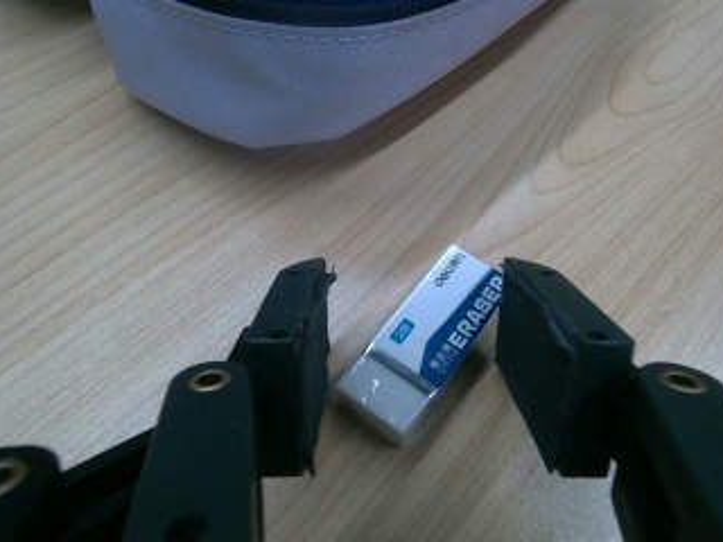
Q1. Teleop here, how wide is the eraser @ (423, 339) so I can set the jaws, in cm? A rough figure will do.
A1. ~2 cm

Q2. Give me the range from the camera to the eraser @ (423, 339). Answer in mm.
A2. ~104 mm

